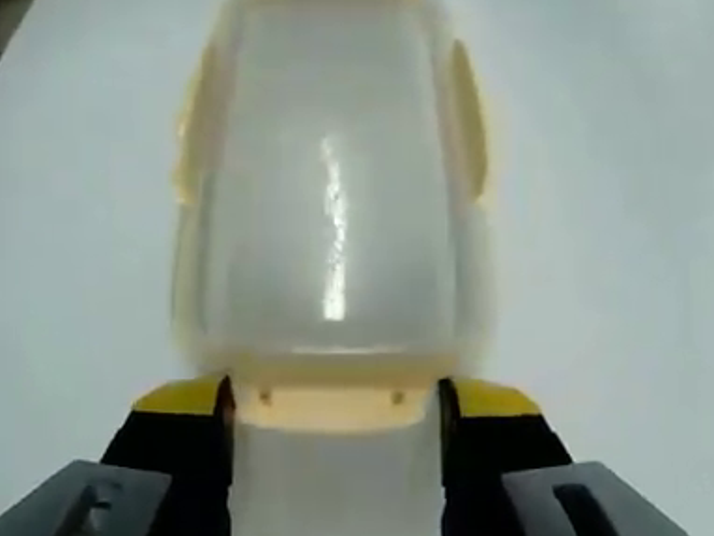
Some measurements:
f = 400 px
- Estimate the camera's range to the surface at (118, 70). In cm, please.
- 15.2cm
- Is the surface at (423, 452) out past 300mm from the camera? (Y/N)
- N
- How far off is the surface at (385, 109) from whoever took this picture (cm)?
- 14.8cm
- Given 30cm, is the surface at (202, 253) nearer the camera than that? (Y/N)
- Y
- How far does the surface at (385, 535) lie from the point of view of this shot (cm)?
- 12.1cm
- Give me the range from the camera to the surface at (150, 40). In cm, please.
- 15.6cm
